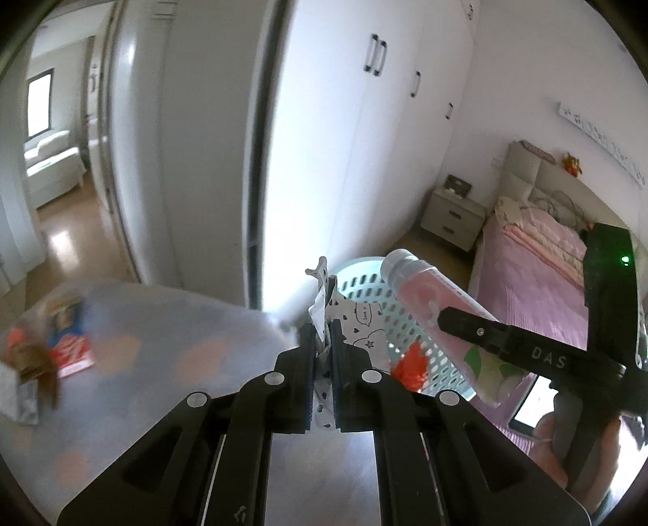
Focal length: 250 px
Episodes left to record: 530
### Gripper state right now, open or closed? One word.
Closed

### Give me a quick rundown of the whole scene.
A black gripper is working over a light table in a bedroom, near a basket holding a pink bottle and other items. Some small packages sit on the left of the table. Behind are white wardrobes, a made-up bed and a doorway into another room.

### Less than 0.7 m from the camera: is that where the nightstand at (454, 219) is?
No.

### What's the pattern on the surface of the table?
It has pale orange blotches on a greyish background.

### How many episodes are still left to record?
530 episodes

